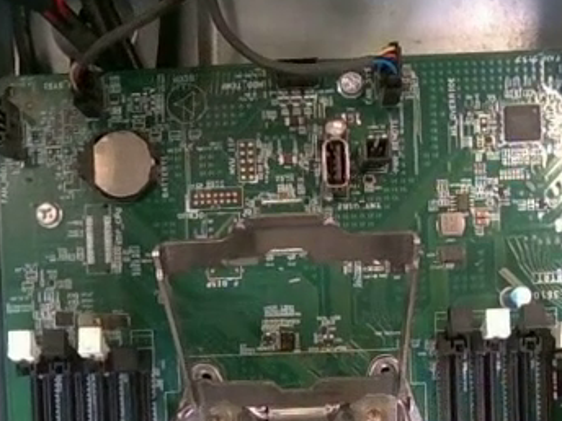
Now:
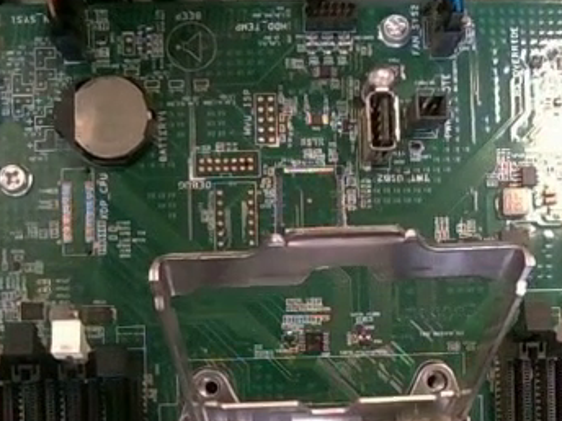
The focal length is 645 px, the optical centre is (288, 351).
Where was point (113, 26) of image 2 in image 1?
[124, 89]
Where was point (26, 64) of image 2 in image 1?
[56, 122]
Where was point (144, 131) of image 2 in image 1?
[149, 174]
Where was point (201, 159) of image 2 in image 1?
[195, 194]
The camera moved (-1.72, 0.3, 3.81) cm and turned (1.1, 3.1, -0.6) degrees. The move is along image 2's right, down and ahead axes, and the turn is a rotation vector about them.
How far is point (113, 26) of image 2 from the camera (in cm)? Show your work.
Same point in image 1: (124, 89)
Lens distortion: small
Corrected for the turn = (124, 89) rotated by (-1.1, -3.1, 0.6) degrees = (90, 98)
Disparity in y = 98 − 26 = 72 px
Pixels from centre = 98 − 351 = -253 px
Depth = (focal length × move down − pixels from centre × move ahead) ÷ disparity = (645 × 0.3 − (-253) × 3.81) ÷ 72 = (193.5 − (-963.93)) ÷ 72 = 1157.43 ÷ 72 = 16.1 cm
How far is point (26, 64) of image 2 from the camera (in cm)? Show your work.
Same point in image 1: (56, 122)
Lens distortion: small
Corrected for the turn = (56, 122) rotated by (-1.1, -3.1, 0.6) degrees = (20, 129)
Disparity in y = 129 − 64 = 65 px
Pixels from centre = 129 − 351 = -222 px
Depth = (focal length × move down − pixels from centre × move ahead) ÷ disparity = (645 × 0.3 − (-222) × 3.81) ÷ 65 = (193.5 − (-845.82)) ÷ 65 = 1039.32 ÷ 65 = 16.0 cm
